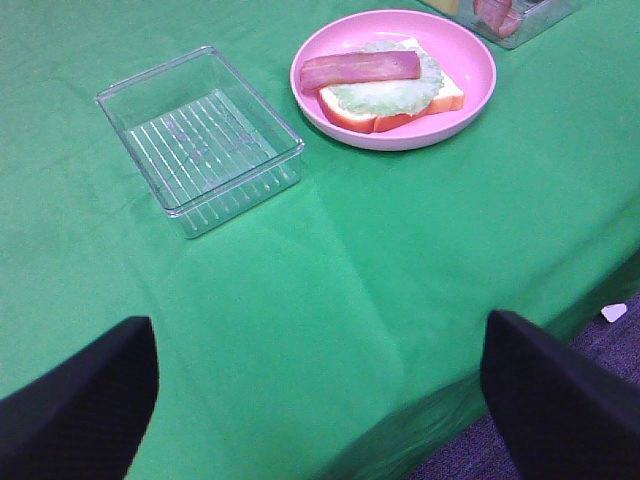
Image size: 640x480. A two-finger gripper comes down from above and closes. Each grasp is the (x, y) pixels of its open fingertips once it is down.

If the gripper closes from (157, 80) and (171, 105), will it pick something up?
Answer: Yes

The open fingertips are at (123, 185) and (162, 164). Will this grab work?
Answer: Yes

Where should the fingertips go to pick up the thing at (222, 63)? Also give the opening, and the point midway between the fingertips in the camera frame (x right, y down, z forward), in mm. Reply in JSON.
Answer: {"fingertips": [[245, 135], [292, 118]], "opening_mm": 51, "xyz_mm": [-48, -90, 489]}

